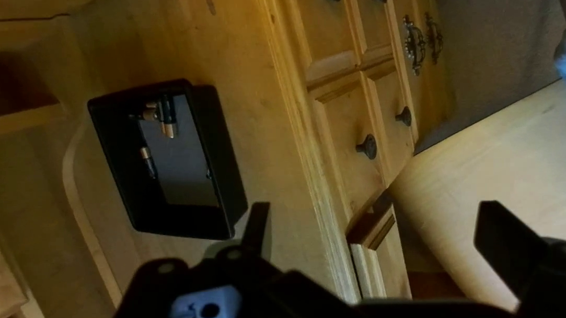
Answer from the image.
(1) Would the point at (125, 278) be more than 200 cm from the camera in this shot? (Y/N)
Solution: N
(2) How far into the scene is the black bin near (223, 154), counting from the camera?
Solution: Looks like 40.9 cm.
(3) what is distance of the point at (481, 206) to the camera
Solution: 15.2 cm, roughly.
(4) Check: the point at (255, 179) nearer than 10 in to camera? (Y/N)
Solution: N
